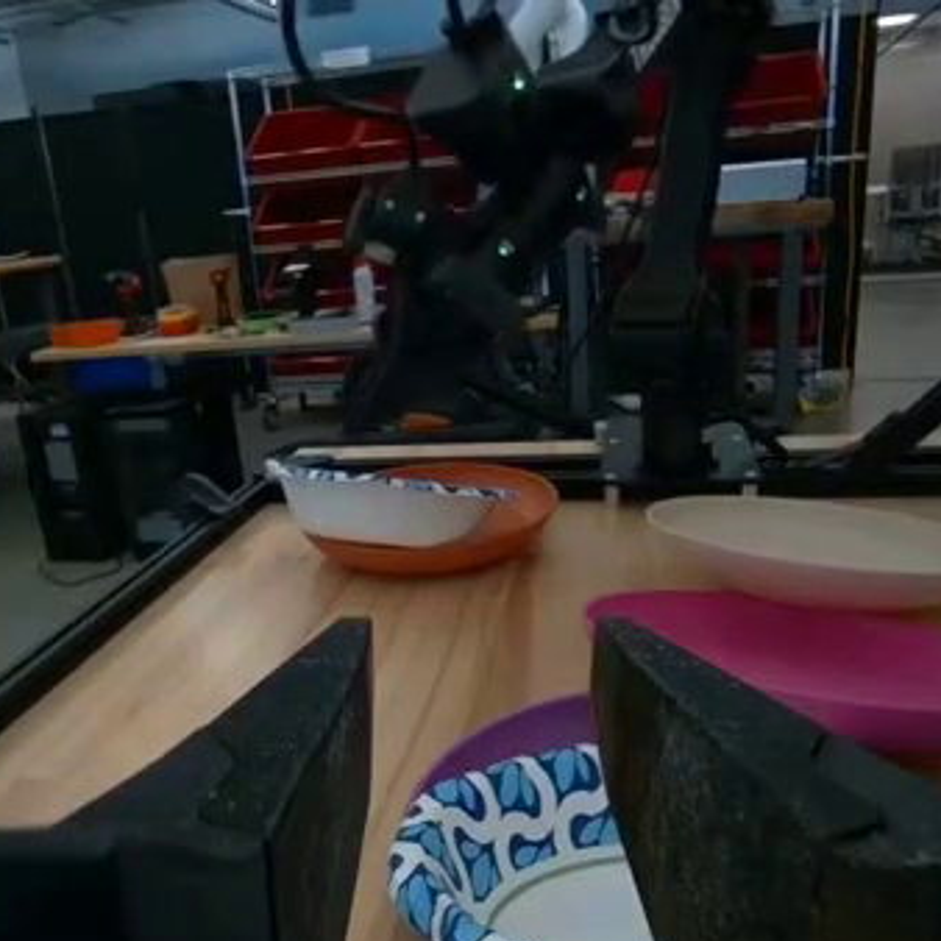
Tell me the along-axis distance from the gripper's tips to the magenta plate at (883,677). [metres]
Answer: 0.283 m
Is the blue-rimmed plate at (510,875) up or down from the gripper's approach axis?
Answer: Down
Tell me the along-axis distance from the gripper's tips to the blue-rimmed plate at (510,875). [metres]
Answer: 0.157 m
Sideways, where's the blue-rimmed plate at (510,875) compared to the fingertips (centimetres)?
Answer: Right: 2.3 cm
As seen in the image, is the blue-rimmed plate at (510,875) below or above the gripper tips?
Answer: Below
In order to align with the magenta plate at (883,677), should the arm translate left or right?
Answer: Right
